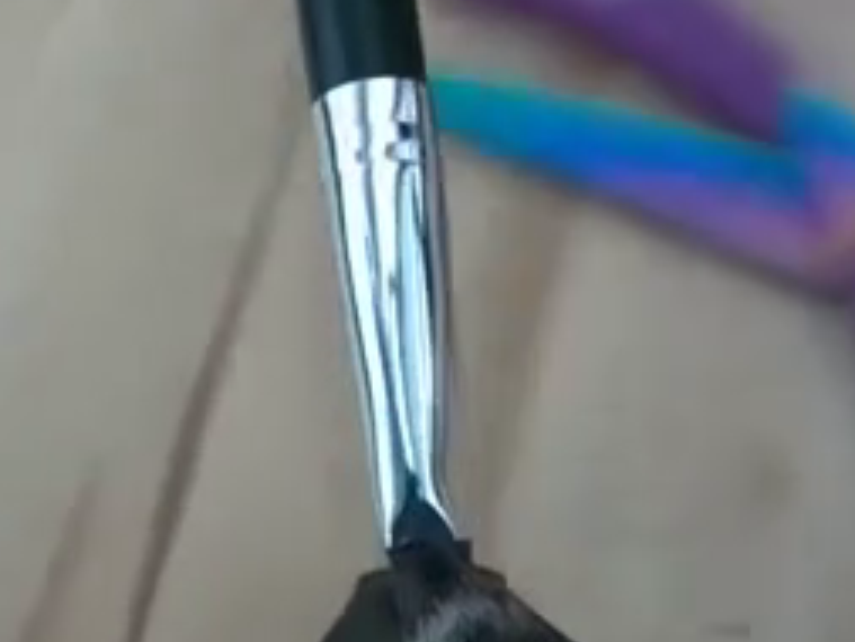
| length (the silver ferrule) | 4.2 cm |
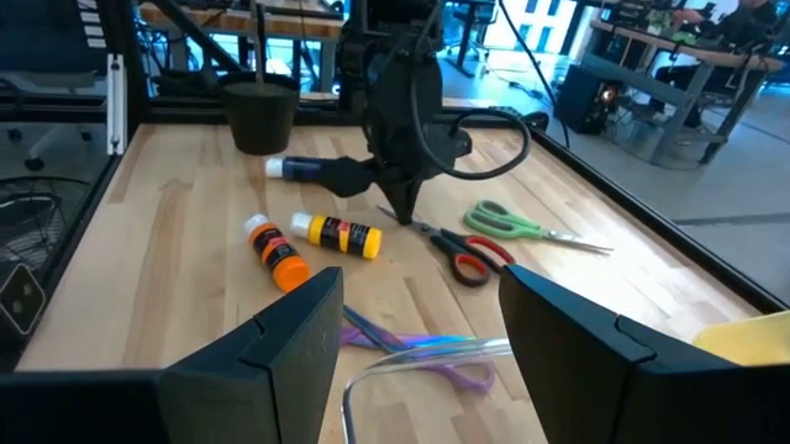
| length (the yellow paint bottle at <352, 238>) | 10.4 cm |
